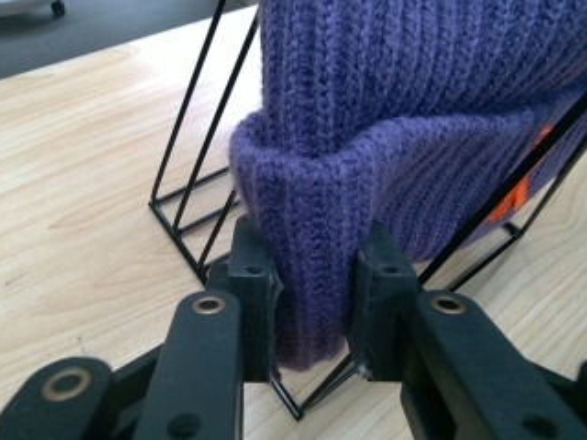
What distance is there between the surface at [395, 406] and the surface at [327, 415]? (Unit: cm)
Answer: 3.5 cm
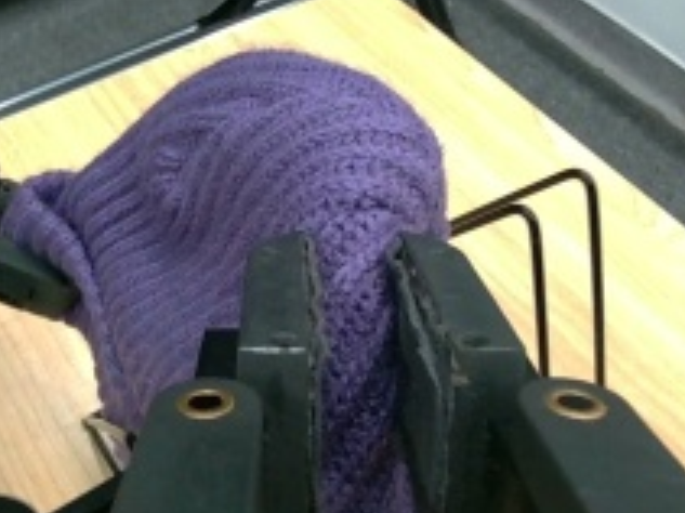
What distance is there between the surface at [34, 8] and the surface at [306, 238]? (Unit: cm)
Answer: 160.5 cm
